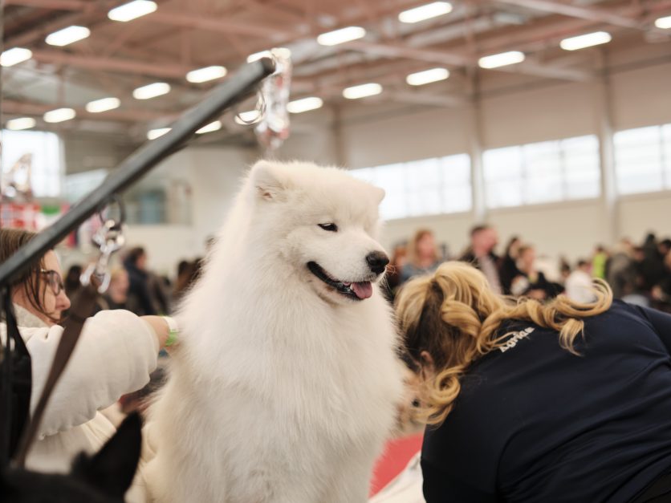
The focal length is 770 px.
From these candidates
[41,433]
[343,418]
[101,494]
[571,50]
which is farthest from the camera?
[571,50]

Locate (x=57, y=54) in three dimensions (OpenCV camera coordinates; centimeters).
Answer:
(-569, -402, 1563)

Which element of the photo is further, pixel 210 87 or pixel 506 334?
pixel 210 87

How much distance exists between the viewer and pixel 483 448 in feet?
7.48

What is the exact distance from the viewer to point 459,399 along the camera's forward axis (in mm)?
2379

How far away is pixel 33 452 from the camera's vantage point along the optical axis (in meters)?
1.77

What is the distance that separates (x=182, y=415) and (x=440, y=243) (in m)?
21.3

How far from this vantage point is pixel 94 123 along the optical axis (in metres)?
23.7

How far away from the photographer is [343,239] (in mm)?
2209

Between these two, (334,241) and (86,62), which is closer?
(334,241)

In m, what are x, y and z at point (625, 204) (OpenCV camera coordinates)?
(7.68, -1.25, 20.31)

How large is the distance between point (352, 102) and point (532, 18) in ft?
26.3

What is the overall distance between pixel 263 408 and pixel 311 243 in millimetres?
491

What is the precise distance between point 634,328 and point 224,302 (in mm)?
1308

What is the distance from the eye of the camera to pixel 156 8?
13624 mm

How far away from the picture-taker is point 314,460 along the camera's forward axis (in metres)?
1.99

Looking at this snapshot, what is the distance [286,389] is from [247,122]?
0.76 metres

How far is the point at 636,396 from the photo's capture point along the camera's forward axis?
229 cm

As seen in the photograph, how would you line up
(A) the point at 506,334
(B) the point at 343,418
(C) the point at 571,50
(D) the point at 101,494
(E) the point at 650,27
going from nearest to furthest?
(D) the point at 101,494, (B) the point at 343,418, (A) the point at 506,334, (E) the point at 650,27, (C) the point at 571,50

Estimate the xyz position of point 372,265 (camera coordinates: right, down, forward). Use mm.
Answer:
(107, 41, 2198)

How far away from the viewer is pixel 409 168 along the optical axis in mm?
24153

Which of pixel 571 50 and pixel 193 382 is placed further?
pixel 571 50

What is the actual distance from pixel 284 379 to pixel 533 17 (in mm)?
18380
